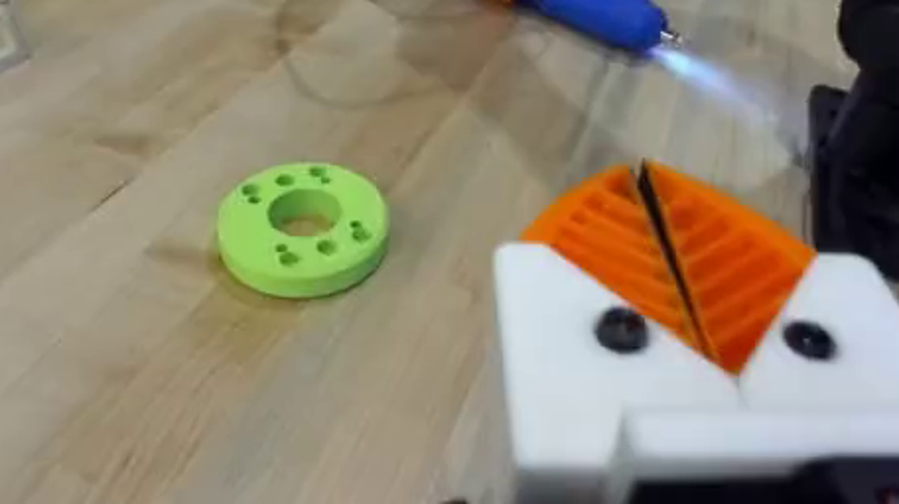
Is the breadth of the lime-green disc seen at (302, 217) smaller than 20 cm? yes
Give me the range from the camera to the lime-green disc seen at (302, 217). Roughly 39 cm from the viewpoint.
